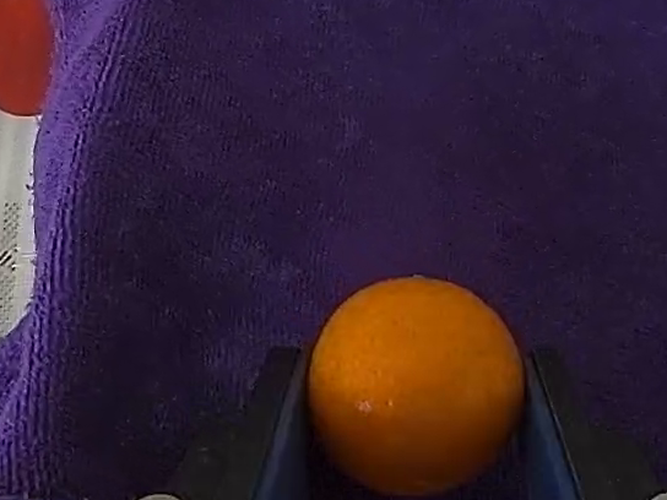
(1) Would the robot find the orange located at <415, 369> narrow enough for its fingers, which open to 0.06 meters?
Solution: yes
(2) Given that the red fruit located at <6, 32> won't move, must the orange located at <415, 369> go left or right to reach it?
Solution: left
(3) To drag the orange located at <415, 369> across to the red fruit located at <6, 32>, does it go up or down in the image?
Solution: up
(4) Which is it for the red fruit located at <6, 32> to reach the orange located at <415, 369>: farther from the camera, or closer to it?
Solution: closer
